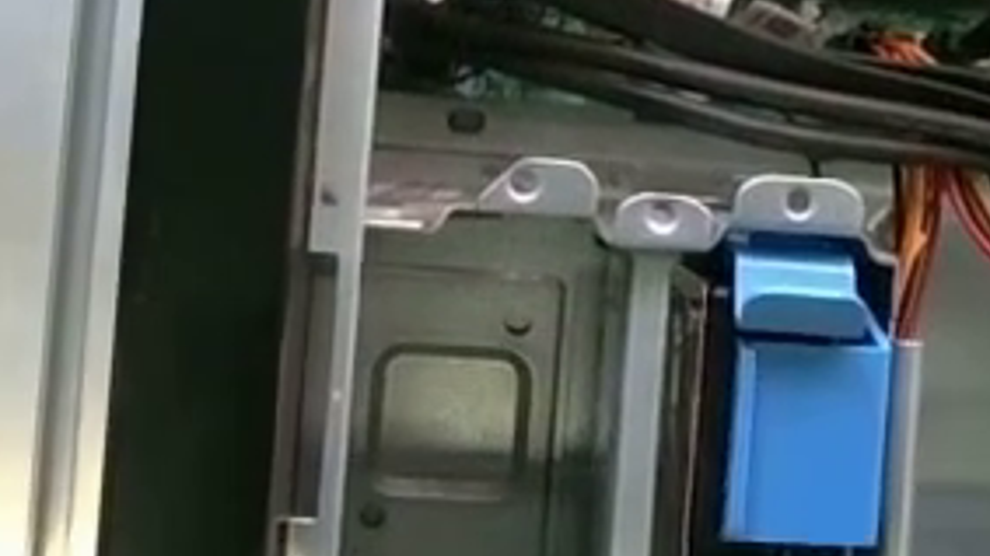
Grasp planning: width of the separate blue bracket in mm? Answer: ~21mm.
How far away from the viewer does the separate blue bracket sit in mm? Answer: ~183mm.
Along whichever side is longest, how long is the separate blue bracket in mm? Answer: ~40mm.
